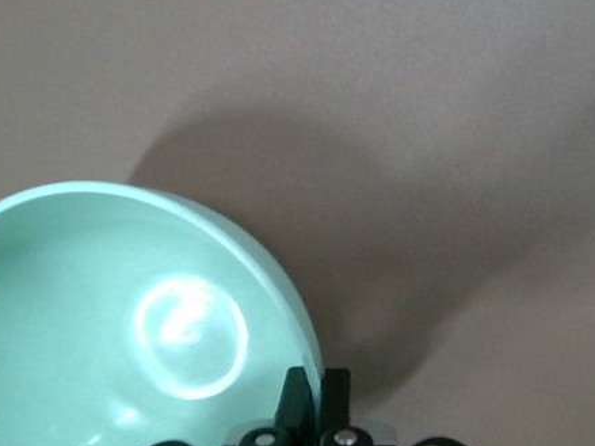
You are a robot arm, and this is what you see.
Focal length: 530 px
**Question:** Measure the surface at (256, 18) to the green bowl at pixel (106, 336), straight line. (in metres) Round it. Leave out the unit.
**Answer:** 0.13

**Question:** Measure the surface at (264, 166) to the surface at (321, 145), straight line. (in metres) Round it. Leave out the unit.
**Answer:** 0.02

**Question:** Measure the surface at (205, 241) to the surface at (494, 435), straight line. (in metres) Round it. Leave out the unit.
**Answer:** 0.13

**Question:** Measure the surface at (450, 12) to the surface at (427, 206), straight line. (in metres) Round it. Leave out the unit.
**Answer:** 0.07

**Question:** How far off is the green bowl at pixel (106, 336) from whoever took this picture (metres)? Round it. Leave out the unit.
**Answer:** 0.20

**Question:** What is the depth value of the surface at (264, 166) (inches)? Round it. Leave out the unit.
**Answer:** 8

